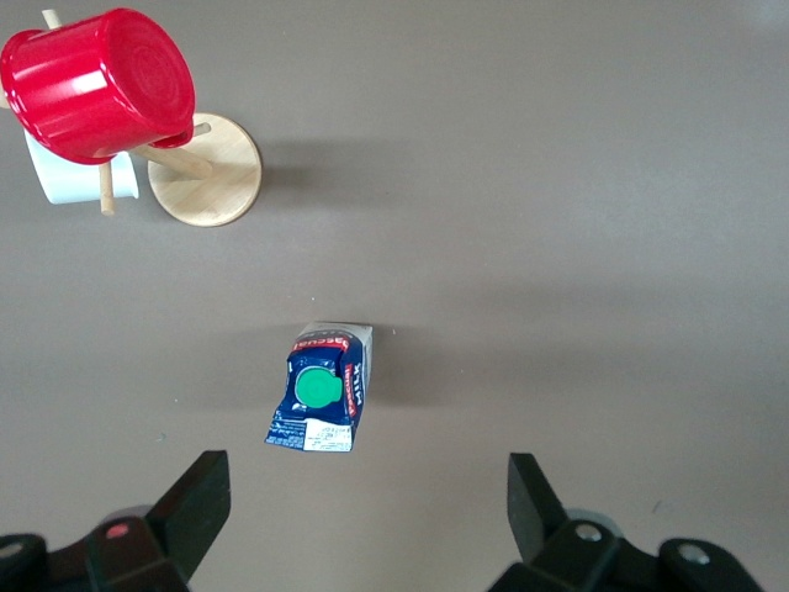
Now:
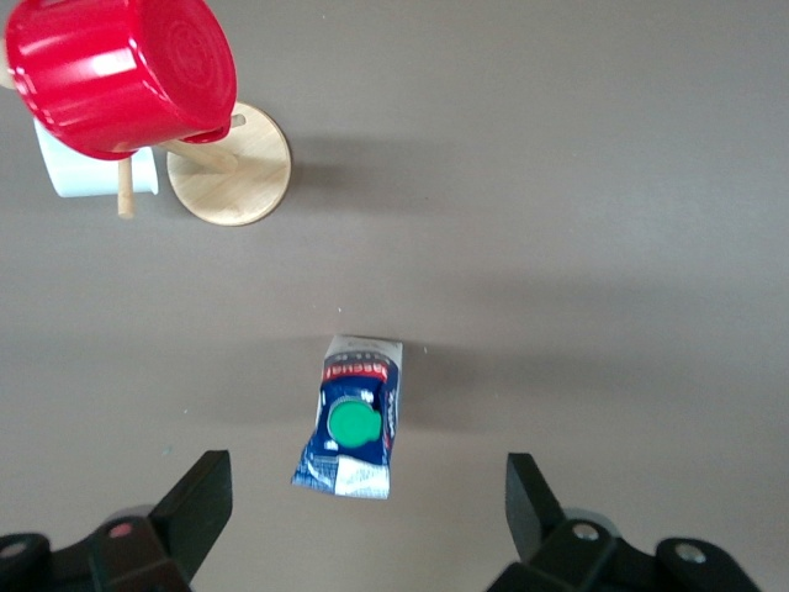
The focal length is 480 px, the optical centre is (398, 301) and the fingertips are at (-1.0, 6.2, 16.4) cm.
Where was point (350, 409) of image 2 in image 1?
[315, 375]
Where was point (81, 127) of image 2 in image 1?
[65, 137]
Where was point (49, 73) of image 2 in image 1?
[37, 94]
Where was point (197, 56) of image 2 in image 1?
[158, 73]
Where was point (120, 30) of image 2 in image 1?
[92, 56]
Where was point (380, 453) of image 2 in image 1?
[342, 413]
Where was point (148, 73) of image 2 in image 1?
[117, 90]
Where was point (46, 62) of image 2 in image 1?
[33, 85]
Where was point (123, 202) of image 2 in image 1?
[105, 201]
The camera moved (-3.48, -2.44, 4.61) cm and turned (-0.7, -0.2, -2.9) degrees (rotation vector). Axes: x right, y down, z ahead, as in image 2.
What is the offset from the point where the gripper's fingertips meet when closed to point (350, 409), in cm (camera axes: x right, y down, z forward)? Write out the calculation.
Match in image 1: (315, 375)
Lens distortion: small
Corrected for the turn = (315, 375) rotated by (0.7, 0.2, 2.9) degrees = (313, 365)
Parallax in y = 365 - 409 = -44 px
Pixels from centre = 365 - 301 = 64 px
Depth = (focal length · move down - pixels from centre · move ahead) / parallax = (480 · (-2.44) - 64 · 4.61) / (-44) = (-1171.2 - 295.04) / (-44) = -1466.24 / (-44) = 33.3 cm
Right of the camera = (x - centre x) · depth / focal length = (350 - 398) · 33.3 / 480 = -3.3 cm
Down from the camera = (y - centre y) · depth / focal length = (409 - 301) · 33.3 / 480 = 7.5 cm
Offset = (right, down, depth) - fingertips = (-3.3, 7.5, 33.3) - (-1.0, 6.2, 16.4) = (-2.3, 1.3, 16.9) cm
Is that point where the fingertips would close? no
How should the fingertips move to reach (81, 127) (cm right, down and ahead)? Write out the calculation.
Match in image 1: (65, 137)
Lens distortion: small, but the point shifts too little to triangulate reliably
Depth ≈ 21.8 cm
Right of the camera ≈ -14.6 cm
Down from the camera ≈ -8.0 cm
Offset = (right, down, depth) - fingertips = (-14.6, -8.0, 21.8) - (-1.0, 6.2, 16.4) = (-13.6, -14.2, 5.4) cm
Is that point where the fingertips would close? no
